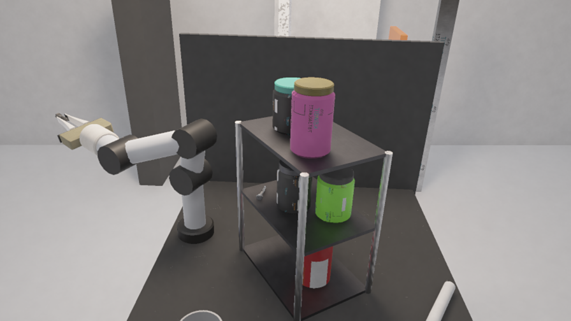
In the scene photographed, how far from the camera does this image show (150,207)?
240.9 cm

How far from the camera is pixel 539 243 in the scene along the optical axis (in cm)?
219.6

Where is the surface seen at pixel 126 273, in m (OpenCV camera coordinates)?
(-0.738, 0.525, 1.915)

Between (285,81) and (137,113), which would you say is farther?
(137,113)

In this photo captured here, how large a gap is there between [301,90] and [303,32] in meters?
2.098

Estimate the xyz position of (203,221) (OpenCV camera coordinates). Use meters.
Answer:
(-0.216, 0.162, 1.088)

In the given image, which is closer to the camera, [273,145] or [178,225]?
[273,145]

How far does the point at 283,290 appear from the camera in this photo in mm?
929

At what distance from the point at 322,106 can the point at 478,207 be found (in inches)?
84.48

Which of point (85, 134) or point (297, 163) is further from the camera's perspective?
point (85, 134)

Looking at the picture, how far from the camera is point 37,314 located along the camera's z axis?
5.540 ft

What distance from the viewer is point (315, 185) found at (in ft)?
3.324

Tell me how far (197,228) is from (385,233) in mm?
512

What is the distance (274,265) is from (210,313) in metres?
0.281

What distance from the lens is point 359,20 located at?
2624 millimetres

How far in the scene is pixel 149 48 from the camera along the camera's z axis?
2305 millimetres

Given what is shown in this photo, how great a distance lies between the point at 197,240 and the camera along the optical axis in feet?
3.520

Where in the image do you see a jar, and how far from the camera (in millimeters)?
(335, 195), 833 millimeters
